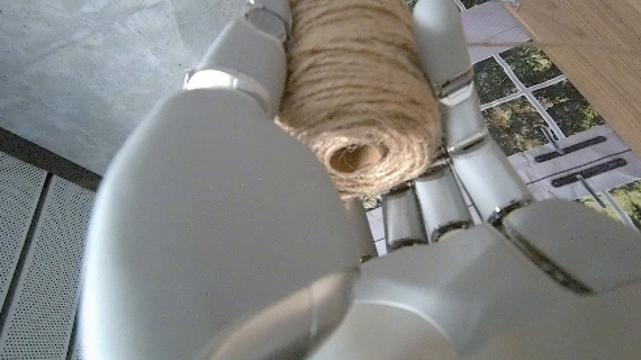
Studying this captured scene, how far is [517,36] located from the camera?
1.972 feet

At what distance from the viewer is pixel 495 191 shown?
0.313 feet

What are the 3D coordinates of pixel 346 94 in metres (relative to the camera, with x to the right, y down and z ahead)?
(0.008, -0.025, 0.090)

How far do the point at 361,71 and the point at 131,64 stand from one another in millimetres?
1160

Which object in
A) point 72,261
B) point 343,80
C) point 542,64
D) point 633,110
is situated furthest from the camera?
point 72,261

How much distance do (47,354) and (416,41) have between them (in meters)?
1.366

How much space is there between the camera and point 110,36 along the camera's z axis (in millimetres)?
937

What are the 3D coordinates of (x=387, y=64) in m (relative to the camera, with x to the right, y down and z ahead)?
(0.022, -0.035, 0.093)

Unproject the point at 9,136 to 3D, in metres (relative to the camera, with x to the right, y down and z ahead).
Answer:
(-1.072, -0.141, 1.141)

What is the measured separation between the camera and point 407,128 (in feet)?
0.303

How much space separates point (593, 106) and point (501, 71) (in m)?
0.175

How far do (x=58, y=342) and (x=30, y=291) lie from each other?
172 millimetres

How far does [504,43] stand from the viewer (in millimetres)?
603

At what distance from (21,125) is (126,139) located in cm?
28.9

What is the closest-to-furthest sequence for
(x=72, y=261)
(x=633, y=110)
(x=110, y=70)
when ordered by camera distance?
(x=633, y=110) → (x=110, y=70) → (x=72, y=261)

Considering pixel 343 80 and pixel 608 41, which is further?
pixel 608 41

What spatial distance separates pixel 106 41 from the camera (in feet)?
3.106

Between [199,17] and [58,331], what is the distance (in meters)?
1.030

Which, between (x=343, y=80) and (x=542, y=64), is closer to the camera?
(x=343, y=80)

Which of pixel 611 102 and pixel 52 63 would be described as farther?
pixel 52 63

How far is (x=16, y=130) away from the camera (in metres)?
1.143

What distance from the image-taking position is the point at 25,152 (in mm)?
1165

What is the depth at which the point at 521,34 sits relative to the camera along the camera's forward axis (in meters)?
0.600
